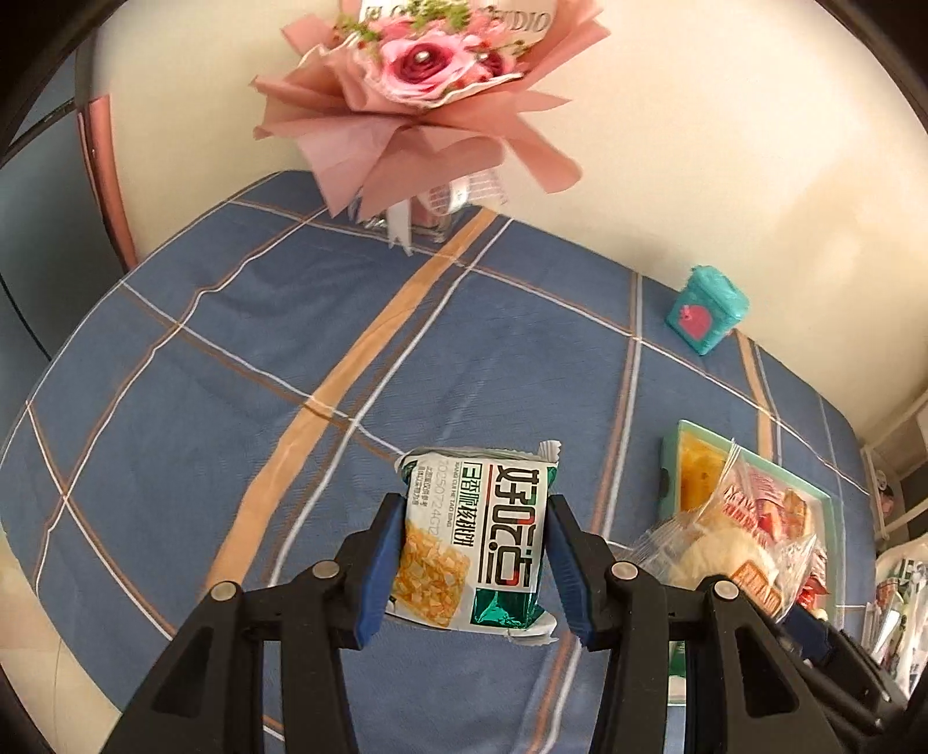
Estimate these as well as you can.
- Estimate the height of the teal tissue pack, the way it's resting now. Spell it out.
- Eight centimetres
